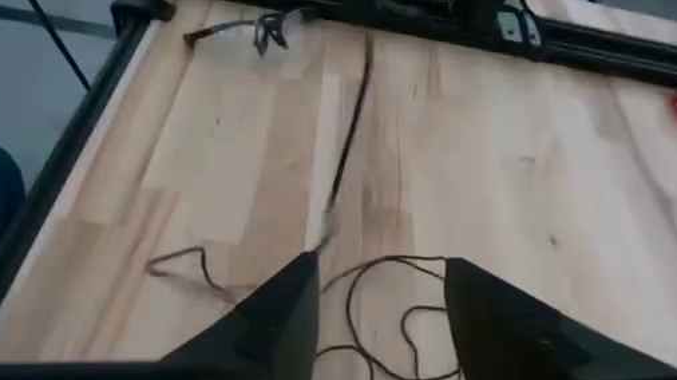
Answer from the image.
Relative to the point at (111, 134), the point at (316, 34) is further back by 13.1 cm.
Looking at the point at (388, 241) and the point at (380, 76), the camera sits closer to the point at (388, 241).
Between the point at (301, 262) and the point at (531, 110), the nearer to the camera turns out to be the point at (301, 262).
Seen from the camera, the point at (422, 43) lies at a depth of 51.7 cm.
